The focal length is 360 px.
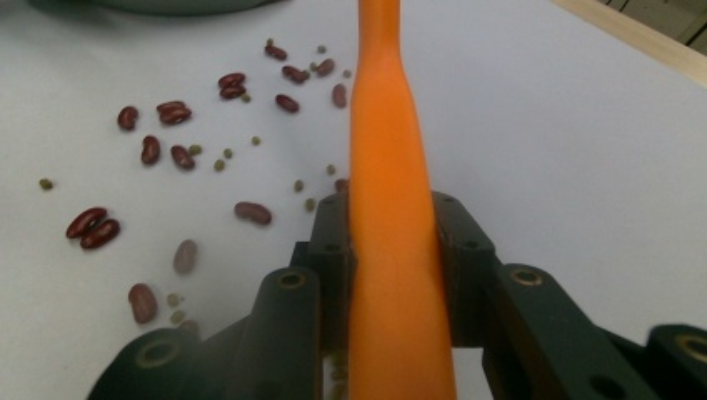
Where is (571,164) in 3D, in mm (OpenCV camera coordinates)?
(127, -20, 210)

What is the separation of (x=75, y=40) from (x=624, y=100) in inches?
14.19

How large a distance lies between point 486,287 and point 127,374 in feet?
0.210

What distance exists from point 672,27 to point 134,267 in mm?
1496

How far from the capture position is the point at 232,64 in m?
0.224

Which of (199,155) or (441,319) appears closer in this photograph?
(441,319)

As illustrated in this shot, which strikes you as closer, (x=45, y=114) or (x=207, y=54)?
(x=45, y=114)

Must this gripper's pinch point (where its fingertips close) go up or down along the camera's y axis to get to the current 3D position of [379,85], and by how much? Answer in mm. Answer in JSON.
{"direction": "up", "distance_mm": 35}

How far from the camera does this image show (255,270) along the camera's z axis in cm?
15.3

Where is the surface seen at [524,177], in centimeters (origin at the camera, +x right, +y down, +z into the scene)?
(9.5, -1.2, 20.0)

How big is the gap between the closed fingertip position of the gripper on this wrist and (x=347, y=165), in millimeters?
83

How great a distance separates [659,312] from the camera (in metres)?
0.164

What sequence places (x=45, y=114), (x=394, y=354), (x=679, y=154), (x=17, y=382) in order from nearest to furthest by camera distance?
(x=394, y=354) → (x=17, y=382) → (x=45, y=114) → (x=679, y=154)

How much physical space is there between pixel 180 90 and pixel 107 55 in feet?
0.183

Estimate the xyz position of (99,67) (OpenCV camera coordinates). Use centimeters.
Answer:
(-14.8, -7.7, 21.0)

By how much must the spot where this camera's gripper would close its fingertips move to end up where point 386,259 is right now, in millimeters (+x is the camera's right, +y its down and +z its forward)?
(-2, 6, -34)

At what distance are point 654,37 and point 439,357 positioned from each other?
0.423m

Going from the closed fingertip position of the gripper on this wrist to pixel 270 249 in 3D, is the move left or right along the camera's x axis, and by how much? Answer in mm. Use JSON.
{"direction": "left", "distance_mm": 45}

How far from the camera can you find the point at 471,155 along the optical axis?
205mm

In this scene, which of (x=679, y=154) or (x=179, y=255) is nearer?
(x=179, y=255)

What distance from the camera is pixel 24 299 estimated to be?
0.450ft

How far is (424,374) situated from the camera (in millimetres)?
67

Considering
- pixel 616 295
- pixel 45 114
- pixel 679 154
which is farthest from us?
pixel 679 154

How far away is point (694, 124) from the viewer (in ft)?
0.799

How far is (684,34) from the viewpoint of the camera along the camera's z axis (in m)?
1.069

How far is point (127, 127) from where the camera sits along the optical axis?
186 mm

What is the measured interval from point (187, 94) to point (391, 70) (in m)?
0.157
